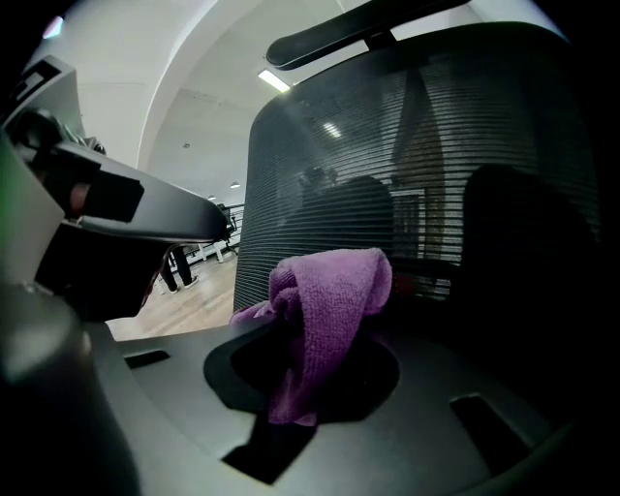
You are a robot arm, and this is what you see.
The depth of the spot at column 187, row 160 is 329.9 cm.
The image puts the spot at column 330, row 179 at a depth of 12.3 cm.
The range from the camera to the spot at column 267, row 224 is 16.7 cm.
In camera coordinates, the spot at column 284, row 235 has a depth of 15.0 cm.
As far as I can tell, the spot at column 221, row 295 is 142.4 cm from the camera.
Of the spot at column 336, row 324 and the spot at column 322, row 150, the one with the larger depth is the spot at column 322, row 150.
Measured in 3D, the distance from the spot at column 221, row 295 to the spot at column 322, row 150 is 173.4 cm.
